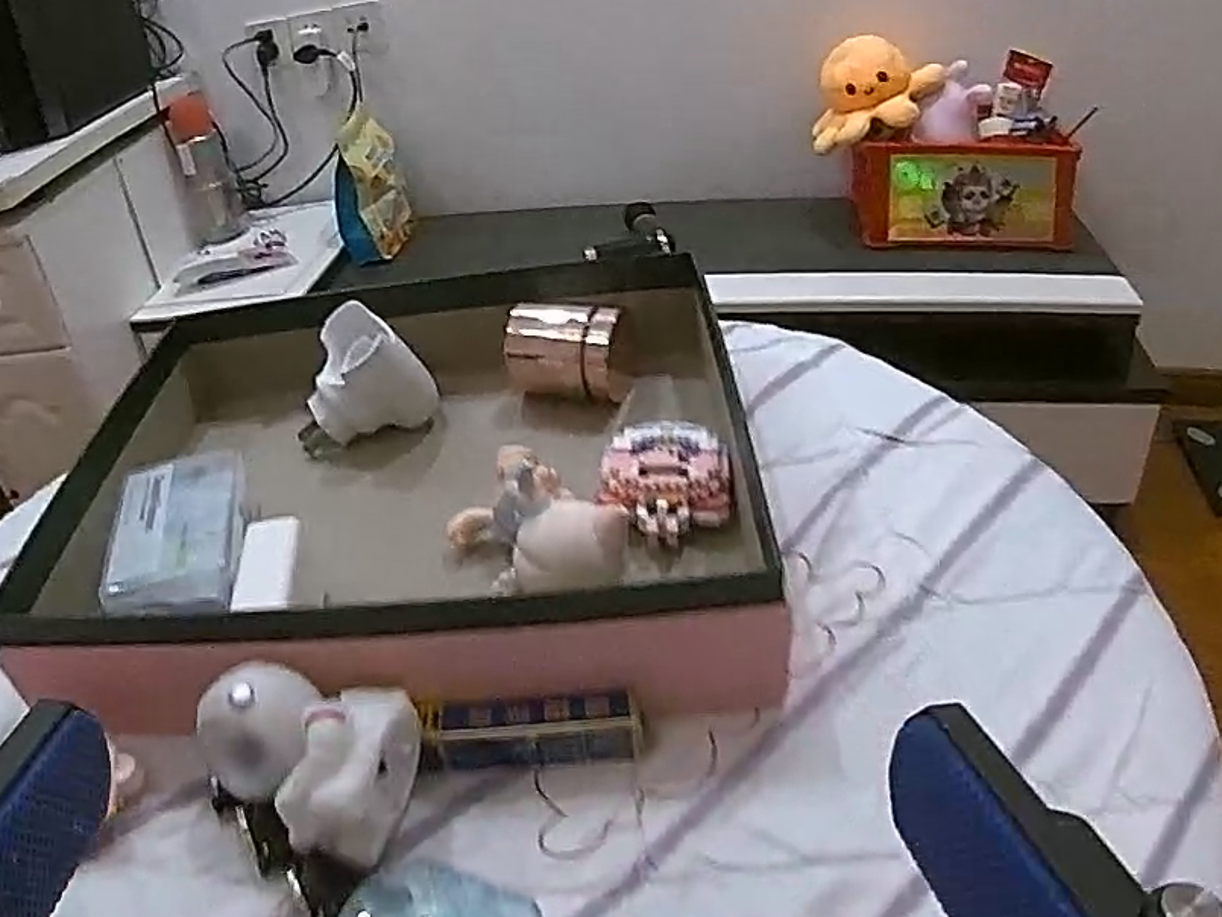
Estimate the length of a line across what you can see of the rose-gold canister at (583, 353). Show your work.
Physical size ~ 5.7 cm
Endpoints: (504, 350), (628, 355)
Apparent size = sqrt((628 - 504)**2 + (355 - 350)**2) = 124 px
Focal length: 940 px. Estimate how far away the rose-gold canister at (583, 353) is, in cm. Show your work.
Depth = focal length * physical size / apparent size = 940 * 5.7 / 124 = 43.2 cm
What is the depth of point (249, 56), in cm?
145.0
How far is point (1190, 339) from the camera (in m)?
1.341
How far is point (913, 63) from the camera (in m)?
1.238
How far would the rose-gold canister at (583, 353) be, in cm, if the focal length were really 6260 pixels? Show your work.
Depth = focal length * physical size / apparent size = 6260 * 5.7 / 124 = 287.8 cm
